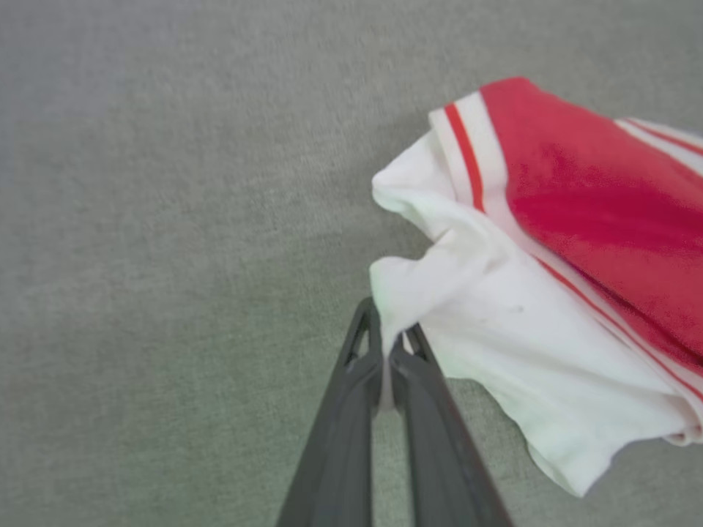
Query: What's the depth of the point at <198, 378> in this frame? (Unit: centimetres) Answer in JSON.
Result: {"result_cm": 14.4}
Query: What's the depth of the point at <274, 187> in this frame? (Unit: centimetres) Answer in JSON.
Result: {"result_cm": 16.0}
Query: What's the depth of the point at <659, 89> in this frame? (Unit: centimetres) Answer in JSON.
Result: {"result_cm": 17.1}
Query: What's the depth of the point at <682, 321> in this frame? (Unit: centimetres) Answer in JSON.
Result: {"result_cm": 12.4}
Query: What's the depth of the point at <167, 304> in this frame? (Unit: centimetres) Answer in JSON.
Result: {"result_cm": 15.0}
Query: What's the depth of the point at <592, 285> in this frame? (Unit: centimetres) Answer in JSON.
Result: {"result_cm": 13.2}
